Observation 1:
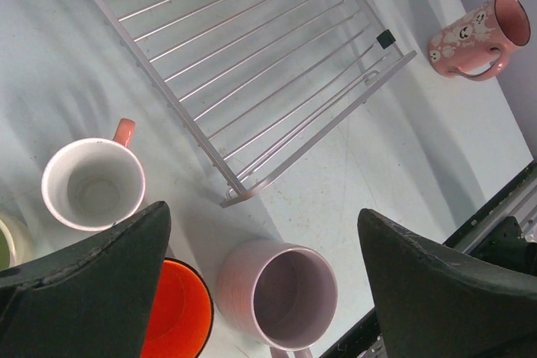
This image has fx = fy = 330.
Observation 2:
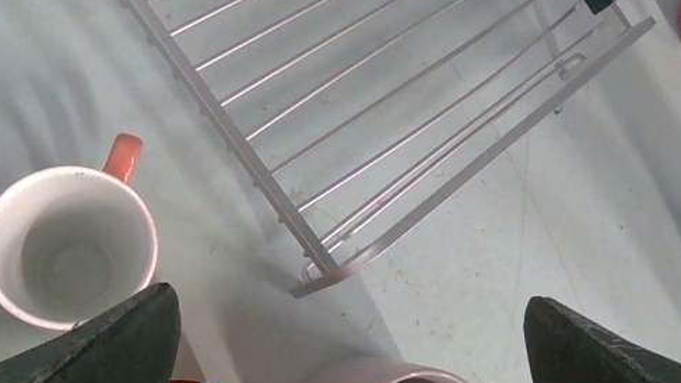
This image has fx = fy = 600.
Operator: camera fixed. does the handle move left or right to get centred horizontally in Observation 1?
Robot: right
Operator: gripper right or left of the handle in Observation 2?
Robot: right
